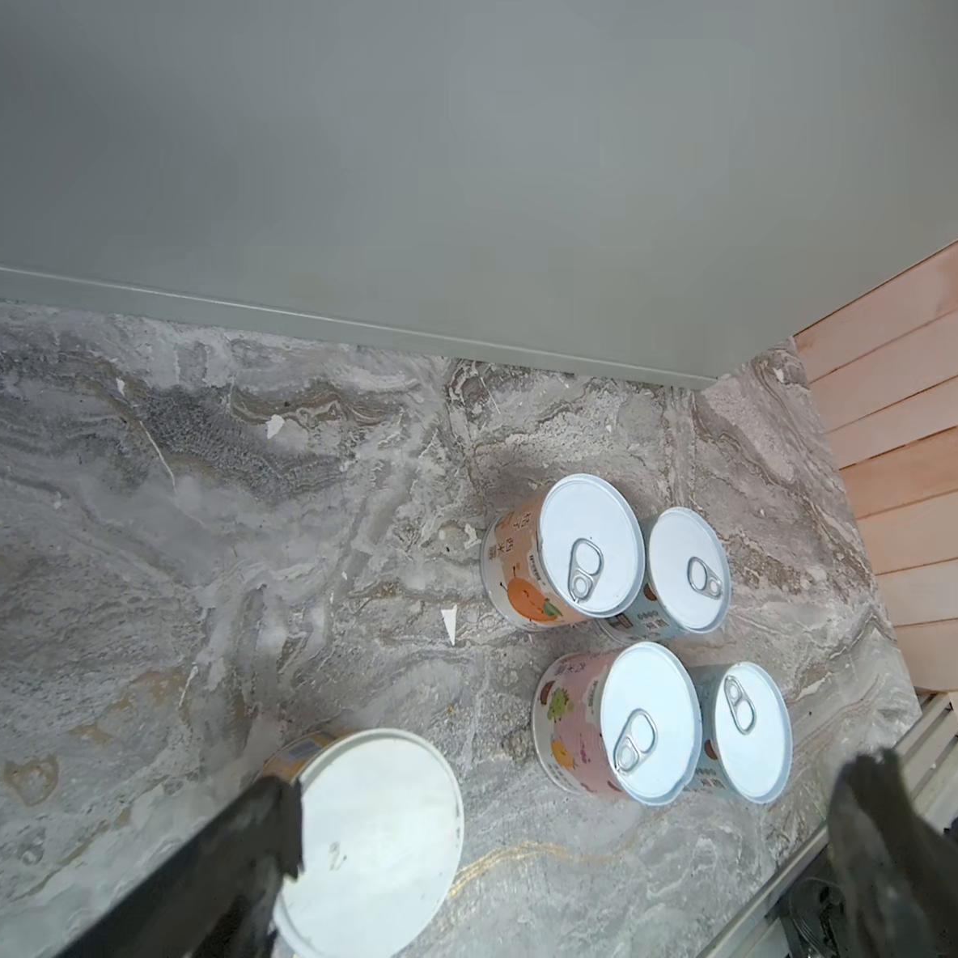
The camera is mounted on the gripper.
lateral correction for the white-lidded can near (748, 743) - right
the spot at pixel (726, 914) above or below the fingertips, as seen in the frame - below
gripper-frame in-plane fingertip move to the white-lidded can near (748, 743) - 12 centimetres right and 19 centimetres down
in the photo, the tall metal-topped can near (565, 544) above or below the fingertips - above
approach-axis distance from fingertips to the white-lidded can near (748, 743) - 17 centimetres
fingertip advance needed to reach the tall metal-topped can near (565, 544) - 18 centimetres
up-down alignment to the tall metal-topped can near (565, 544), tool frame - 7 centimetres down
